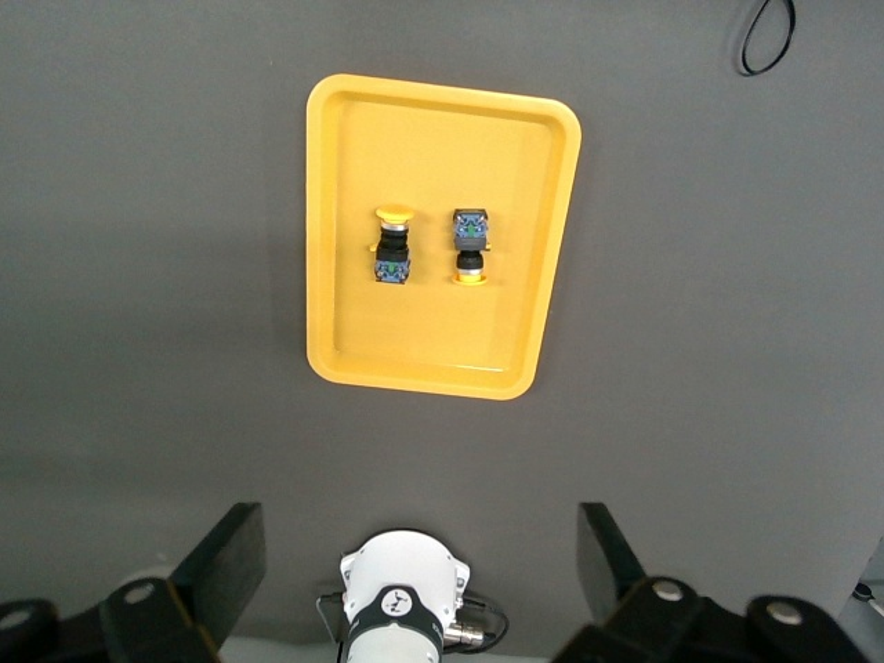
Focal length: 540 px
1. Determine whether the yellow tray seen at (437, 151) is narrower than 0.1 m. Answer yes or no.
no
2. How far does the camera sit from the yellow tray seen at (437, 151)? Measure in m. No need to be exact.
about 0.55 m
